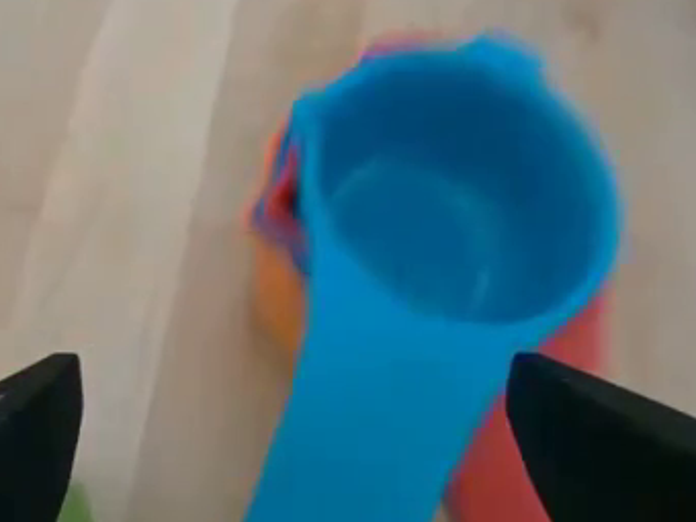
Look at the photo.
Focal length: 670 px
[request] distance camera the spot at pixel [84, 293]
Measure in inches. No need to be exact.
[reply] approx. 7 inches
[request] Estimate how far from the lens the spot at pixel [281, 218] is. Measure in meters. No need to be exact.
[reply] approx. 0.15 meters
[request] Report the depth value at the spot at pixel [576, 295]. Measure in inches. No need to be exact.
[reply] approx. 6 inches
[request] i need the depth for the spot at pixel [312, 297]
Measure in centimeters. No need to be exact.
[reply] approx. 14 centimeters
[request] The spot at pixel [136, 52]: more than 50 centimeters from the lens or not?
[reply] nope
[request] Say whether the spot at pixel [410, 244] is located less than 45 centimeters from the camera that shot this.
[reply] yep
